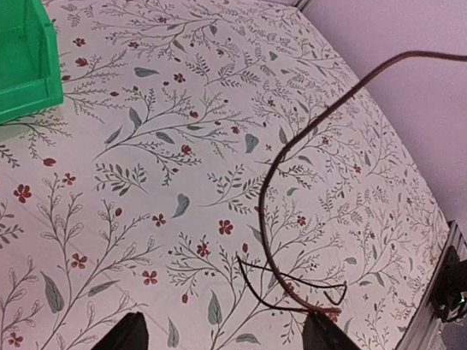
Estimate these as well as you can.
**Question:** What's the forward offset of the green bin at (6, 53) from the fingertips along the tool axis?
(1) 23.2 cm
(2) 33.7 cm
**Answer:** (1)

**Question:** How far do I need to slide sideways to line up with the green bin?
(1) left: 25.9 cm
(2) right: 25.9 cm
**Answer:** (1)

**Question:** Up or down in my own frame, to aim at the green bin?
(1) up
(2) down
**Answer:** (1)

